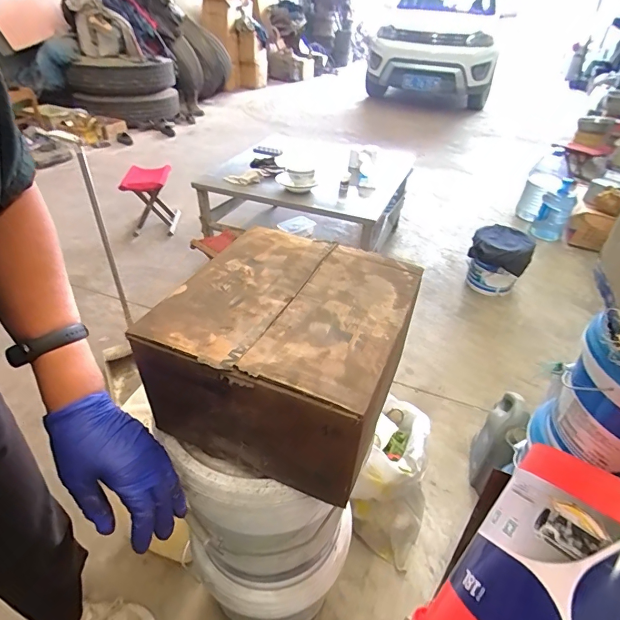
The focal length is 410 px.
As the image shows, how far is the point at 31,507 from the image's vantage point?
0.59 metres

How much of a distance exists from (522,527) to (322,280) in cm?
42.2

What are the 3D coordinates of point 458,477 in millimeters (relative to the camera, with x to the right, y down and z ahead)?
(454, 514, 1250)

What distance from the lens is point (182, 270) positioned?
221.2 cm

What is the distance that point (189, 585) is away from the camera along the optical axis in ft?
3.34

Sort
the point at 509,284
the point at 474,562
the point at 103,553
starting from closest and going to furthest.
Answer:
the point at 474,562 < the point at 103,553 < the point at 509,284

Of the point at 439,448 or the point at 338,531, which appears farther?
the point at 439,448

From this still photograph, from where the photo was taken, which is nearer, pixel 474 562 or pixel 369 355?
pixel 369 355

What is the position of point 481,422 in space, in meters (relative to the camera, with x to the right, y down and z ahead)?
(0.595, 0.392, 1.417)

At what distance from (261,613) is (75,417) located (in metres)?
0.54

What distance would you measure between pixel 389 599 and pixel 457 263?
161.2 cm

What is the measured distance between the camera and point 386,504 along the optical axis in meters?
1.08

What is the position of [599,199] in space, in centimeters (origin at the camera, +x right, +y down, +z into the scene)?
(159.5, -61.1, 225.1)

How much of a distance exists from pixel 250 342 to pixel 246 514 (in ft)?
0.70

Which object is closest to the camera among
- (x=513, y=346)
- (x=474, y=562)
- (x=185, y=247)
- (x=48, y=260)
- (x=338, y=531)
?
(x=48, y=260)

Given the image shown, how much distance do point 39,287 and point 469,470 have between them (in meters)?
1.25

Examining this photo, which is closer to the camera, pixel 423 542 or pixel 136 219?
pixel 423 542

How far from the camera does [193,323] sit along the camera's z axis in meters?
0.42

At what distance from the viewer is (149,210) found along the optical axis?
234.0cm

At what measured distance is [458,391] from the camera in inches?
60.41

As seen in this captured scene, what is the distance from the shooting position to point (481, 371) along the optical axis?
5.257ft

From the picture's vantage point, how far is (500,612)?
1.640ft

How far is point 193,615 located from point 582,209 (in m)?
2.58
